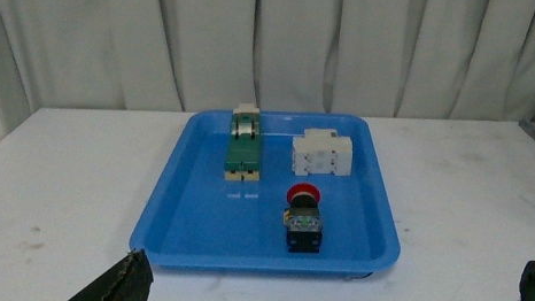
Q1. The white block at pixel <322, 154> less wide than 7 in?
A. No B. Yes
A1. B

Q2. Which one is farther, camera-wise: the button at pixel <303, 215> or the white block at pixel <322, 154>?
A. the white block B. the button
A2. A

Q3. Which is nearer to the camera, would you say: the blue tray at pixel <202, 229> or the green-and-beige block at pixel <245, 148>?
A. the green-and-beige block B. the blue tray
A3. B

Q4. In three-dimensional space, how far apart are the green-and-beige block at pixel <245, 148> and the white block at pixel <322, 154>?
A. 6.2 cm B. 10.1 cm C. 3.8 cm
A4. B

